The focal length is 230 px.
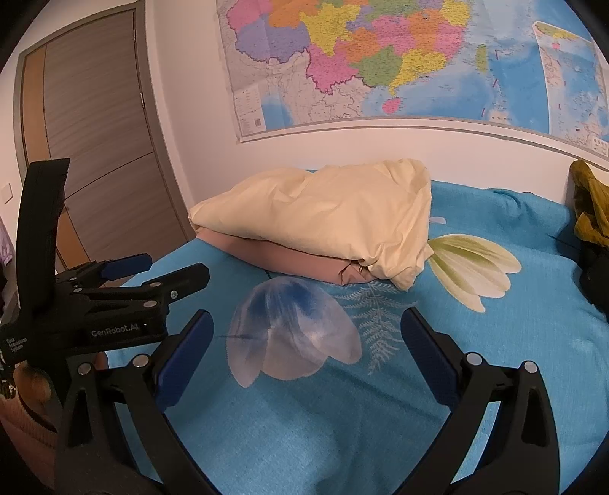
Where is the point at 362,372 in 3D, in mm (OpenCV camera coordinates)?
(41, 88, 150)

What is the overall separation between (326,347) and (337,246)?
0.087 m

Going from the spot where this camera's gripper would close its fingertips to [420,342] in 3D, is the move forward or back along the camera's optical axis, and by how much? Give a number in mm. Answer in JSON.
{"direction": "back", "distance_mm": 40}

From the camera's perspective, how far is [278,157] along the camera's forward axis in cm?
59.1

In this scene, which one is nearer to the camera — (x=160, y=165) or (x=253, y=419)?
(x=253, y=419)

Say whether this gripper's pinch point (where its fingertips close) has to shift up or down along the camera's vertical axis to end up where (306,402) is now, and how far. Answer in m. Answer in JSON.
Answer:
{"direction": "down", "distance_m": 0.067}

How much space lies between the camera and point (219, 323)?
7.81 inches

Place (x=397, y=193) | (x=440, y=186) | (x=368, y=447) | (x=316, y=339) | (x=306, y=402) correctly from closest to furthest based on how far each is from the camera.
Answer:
(x=368, y=447) → (x=306, y=402) → (x=316, y=339) → (x=397, y=193) → (x=440, y=186)

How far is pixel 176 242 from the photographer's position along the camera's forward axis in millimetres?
1262

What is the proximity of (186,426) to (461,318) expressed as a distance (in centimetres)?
23.6

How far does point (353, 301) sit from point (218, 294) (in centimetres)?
13.8

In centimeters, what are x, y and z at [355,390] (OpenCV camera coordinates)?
(3.4, 9.7, 13.8)

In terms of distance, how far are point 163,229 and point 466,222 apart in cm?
139.7

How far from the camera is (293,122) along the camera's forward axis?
487 millimetres

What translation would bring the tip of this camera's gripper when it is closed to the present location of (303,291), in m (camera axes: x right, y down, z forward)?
(-0.004, 0.003, 0.092)

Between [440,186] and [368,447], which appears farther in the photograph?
[440,186]

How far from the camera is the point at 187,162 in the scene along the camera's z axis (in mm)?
1024

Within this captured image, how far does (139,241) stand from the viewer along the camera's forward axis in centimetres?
107.0

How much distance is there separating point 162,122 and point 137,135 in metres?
0.158

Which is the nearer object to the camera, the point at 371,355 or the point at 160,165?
the point at 371,355

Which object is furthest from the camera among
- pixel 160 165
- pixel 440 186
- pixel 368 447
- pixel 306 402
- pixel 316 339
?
pixel 160 165

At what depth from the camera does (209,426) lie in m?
0.117

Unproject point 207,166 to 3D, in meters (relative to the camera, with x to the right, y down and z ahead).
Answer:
(-0.427, -0.361, 0.904)

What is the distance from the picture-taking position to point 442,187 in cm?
31.9

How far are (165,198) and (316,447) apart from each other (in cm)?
139.6

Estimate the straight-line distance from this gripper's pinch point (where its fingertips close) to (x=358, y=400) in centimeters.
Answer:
7.3

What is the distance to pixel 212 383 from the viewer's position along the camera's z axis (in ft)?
0.485
